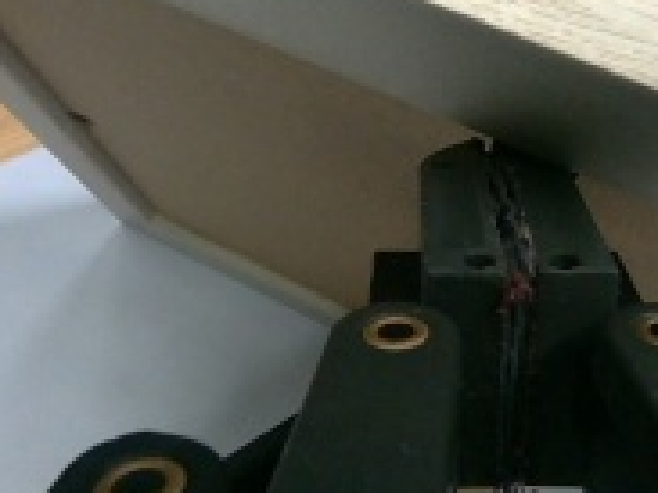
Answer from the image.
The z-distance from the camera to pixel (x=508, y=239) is 87 mm.
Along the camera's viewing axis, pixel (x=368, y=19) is 86 mm out.
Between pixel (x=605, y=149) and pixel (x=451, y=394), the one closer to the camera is pixel (x=451, y=394).
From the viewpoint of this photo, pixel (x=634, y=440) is 64 mm away.
